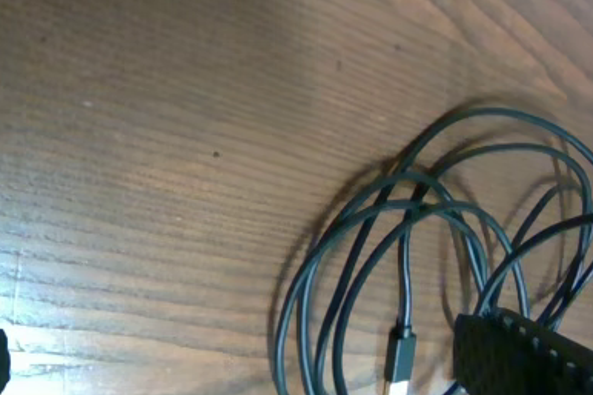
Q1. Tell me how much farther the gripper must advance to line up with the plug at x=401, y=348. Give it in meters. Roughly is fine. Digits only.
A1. 0.13

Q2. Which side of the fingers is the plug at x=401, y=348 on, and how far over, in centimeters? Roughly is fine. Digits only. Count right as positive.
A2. 10

